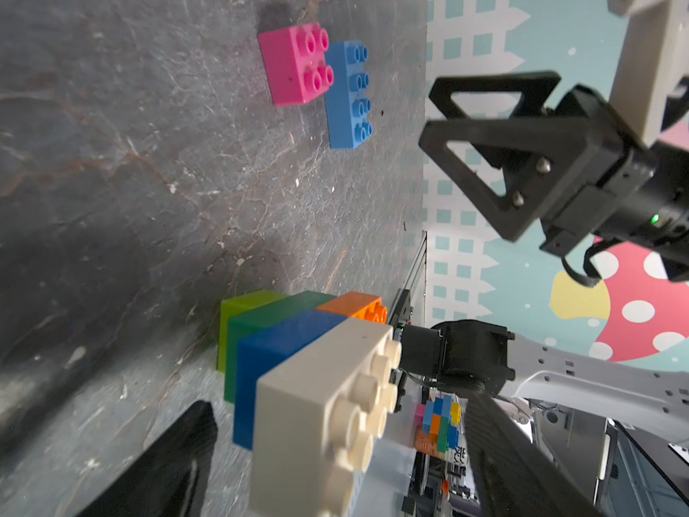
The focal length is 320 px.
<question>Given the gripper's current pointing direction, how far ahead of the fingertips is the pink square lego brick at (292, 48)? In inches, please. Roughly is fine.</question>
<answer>4 in</answer>
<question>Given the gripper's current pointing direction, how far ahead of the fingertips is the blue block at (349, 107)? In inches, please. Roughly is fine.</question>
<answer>7 in</answer>
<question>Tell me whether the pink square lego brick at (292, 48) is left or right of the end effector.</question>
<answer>left</answer>
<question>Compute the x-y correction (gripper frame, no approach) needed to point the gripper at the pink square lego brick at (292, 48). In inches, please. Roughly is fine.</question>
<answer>left: 1 in, up: 4 in</answer>
